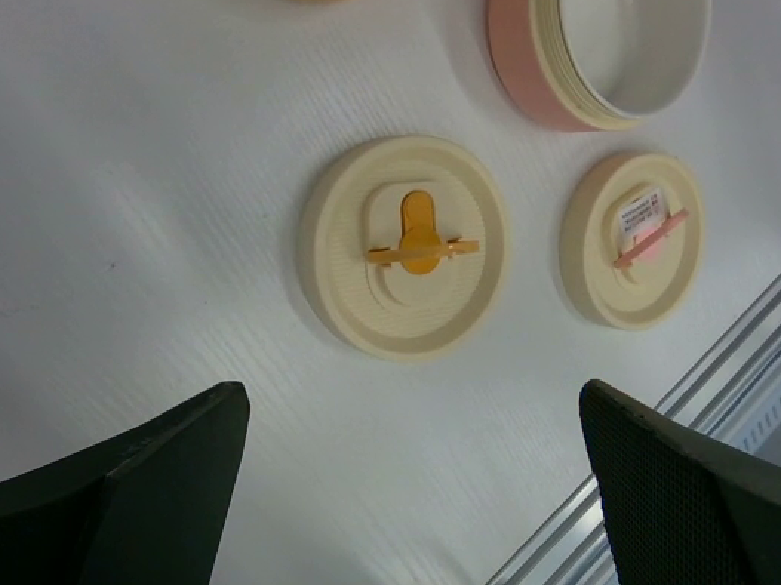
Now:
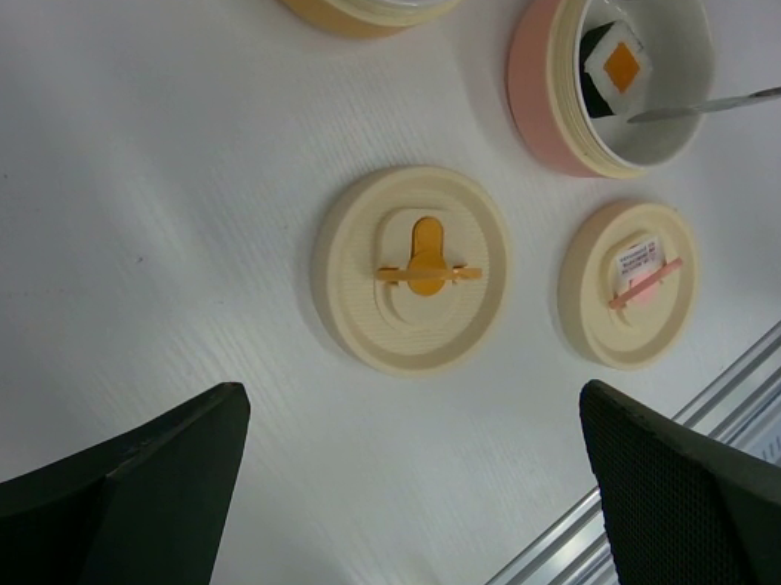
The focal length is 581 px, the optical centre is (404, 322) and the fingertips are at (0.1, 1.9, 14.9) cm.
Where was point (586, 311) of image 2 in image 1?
[590, 274]
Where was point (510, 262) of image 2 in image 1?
[507, 231]
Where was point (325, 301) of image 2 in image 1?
[315, 290]
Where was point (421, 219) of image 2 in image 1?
[409, 194]
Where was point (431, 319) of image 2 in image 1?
[430, 298]
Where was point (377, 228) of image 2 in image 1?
[363, 208]
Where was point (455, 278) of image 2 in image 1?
[450, 253]
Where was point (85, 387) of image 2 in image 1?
[67, 403]
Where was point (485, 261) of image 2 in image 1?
[480, 232]
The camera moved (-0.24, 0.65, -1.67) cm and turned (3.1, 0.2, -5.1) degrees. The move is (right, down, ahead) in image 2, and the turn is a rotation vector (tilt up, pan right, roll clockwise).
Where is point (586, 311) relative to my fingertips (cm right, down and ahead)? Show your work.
In image 1: (590, 274)
Lens distortion: small, but the point shifts too little to triangulate reliably
Estimated depth ≈ 37.4 cm
Right of the camera = (x - centre x) * depth / focal length = (586 - 404) * 37.4 / 581 = 11.7 cm
Down from the camera = (y - centre y) * depth / focal length = (311 - 322) * 37.4 / 581 = -0.7 cm
Offset = (right, down, depth) - fingertips = (11.7, -0.7, 37.4) - (0.1, 1.9, 14.9) = (11.6, -2.6, 22.5) cm
Would closing now pinch that exact spot? no
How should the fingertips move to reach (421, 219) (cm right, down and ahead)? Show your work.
In image 1: (409, 194)
Lens distortion: small
Corrected for the turn = (409, 194) rotated by (-3.1, -0.2, 5.1) degrees = (417, 227)
Disparity in y = 227 - 219 = 8 px, too small to triangulate
Estimated depth ≈ 30.5 cm
Right of the camera = (x - centre x) * depth / focal length = (421 - 404) * 30.5 / 581 = 0.9 cm
Down from the camera = (y - centre y) * depth / focal length = (219 - 322) * 30.5 / 581 = -5.4 cm
Offset = (right, down, depth) - fingertips = (0.9, -5.4, 30.5) - (0.1, 1.9, 14.9) = (0.8, -7.3, 15.6) cm
Would closing now pinch that exact spot? no
